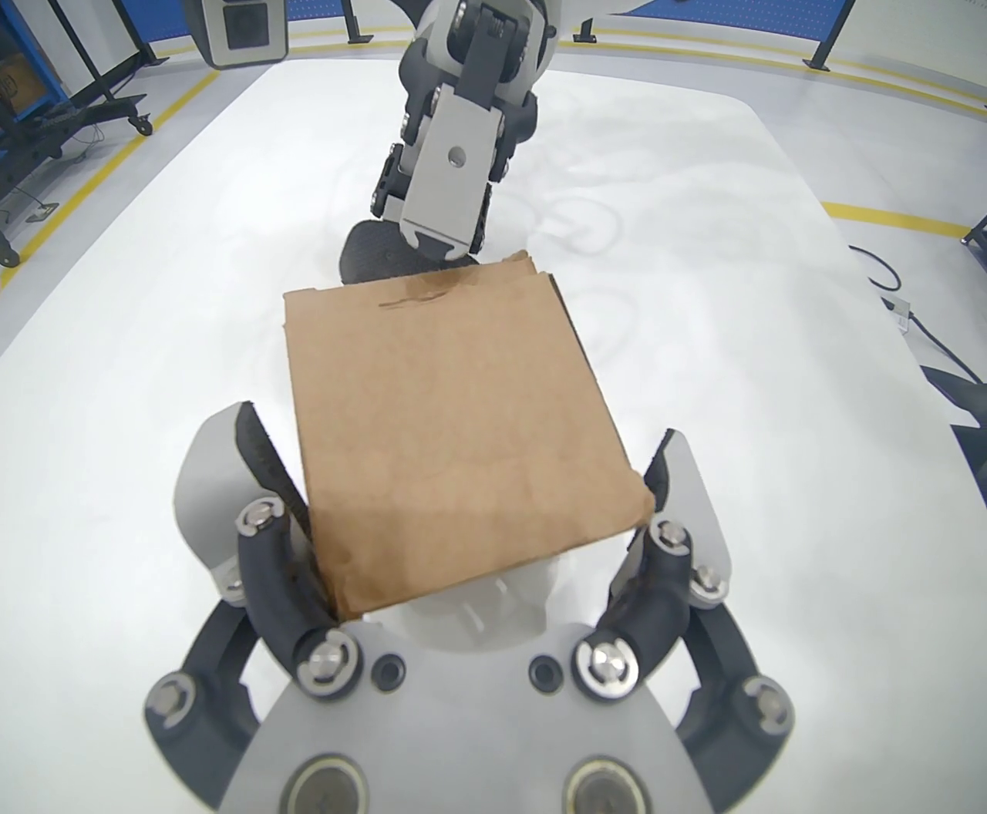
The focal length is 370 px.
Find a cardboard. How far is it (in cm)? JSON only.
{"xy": [457, 433], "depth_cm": 10.0}
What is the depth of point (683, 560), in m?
0.079
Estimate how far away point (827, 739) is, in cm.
12.2
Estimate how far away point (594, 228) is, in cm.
27.4
